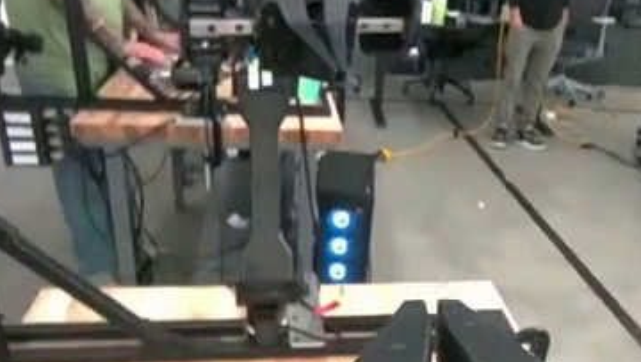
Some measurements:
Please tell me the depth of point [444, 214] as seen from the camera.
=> 322 cm
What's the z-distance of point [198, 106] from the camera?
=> 182 cm
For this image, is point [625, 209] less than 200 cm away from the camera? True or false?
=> False
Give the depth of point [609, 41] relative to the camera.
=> 503 cm
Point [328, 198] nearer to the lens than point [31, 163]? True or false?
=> False
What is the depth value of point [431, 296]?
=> 97 cm
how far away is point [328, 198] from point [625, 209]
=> 218 cm
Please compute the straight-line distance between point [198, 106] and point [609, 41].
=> 447 cm
